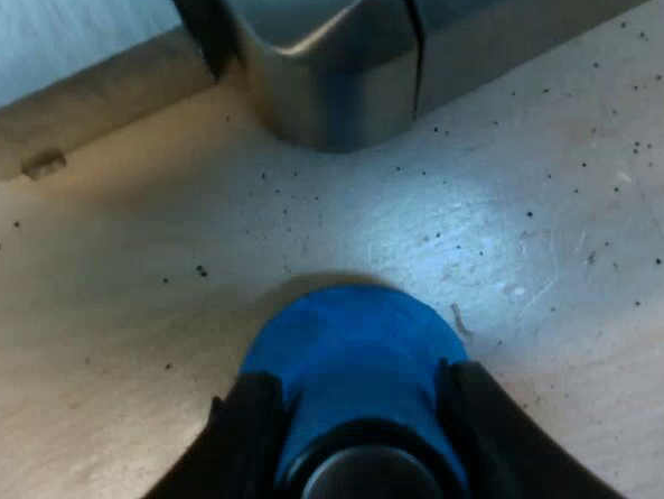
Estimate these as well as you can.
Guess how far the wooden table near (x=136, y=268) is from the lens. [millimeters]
147 millimeters
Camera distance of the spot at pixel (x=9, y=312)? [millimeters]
145 millimeters
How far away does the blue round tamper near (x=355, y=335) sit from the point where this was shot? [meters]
0.129 meters
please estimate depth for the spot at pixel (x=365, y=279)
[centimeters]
15.2 centimeters
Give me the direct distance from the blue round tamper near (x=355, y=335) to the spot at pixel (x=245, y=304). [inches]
1.2 inches
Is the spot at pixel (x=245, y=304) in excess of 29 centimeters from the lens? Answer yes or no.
No
